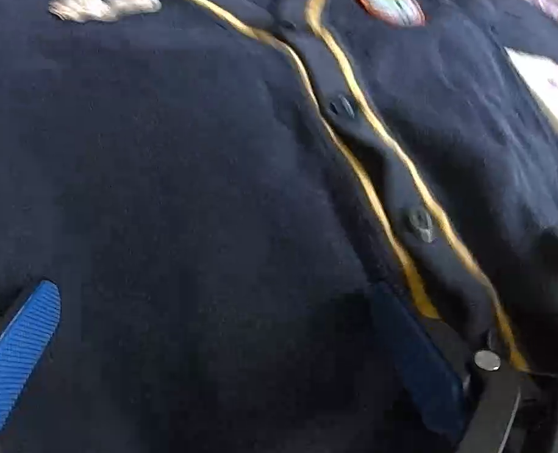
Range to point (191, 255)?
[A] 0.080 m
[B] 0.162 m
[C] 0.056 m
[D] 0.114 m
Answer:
[D]
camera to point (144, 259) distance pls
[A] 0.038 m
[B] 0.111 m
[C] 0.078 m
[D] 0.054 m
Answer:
[B]
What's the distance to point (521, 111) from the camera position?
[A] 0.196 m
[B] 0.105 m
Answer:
[A]
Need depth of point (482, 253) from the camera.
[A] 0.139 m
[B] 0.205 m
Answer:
[A]
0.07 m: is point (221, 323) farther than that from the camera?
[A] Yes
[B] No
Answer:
[A]
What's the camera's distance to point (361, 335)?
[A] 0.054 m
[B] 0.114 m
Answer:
[B]
